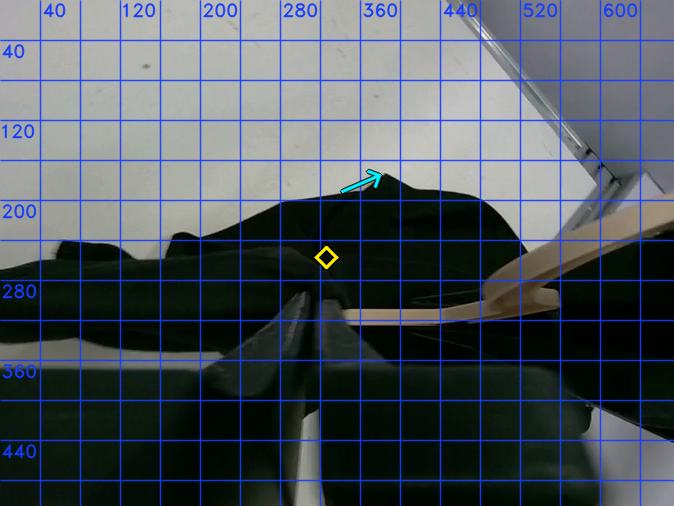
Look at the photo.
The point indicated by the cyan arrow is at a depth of 19.7 inches.
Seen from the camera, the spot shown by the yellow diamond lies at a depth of 18.0 inches.
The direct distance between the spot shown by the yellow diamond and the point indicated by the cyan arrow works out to 5.0 inches.
